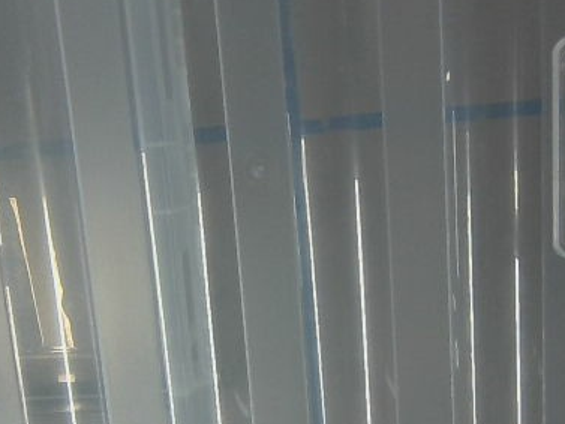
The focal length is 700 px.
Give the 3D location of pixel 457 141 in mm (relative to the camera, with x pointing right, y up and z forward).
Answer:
(113, 46, 448)

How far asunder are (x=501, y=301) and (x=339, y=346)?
0.375ft

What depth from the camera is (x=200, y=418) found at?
48.1 centimetres

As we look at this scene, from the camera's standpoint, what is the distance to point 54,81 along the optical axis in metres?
0.459

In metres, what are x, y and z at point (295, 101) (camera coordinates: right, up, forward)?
(0.009, 0.071, 0.453)

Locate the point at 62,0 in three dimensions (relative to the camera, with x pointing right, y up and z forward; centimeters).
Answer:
(-13.4, 12.9, 45.3)

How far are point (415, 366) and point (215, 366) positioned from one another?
0.138 m

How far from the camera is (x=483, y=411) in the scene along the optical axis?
1.537 ft

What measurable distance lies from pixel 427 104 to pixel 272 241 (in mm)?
135

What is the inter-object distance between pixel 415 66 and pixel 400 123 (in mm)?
36

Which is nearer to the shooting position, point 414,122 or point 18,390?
point 414,122

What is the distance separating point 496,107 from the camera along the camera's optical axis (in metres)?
0.444

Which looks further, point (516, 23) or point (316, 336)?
point (316, 336)

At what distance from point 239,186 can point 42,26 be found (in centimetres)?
15.4

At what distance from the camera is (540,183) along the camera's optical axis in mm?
447

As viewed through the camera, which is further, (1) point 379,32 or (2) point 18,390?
(2) point 18,390

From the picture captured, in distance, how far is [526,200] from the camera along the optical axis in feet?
1.474

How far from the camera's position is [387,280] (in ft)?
1.518

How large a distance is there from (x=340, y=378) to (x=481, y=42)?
240mm

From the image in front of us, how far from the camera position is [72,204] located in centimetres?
46.8

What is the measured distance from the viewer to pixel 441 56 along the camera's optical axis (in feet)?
1.454
